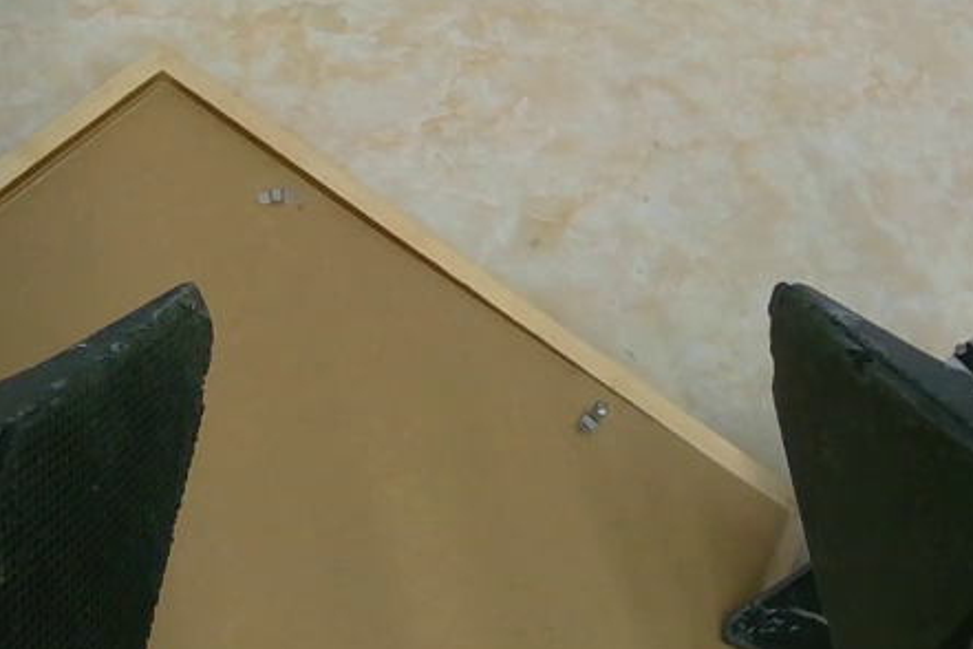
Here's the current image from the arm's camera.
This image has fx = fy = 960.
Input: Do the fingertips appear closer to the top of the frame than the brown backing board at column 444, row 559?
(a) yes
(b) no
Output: (a)
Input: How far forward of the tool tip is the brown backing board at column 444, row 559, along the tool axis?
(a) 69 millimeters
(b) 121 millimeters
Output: (a)
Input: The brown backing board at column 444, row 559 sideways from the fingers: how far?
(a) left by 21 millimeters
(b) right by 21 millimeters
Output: (a)
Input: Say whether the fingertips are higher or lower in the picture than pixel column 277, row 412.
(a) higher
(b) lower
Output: (a)
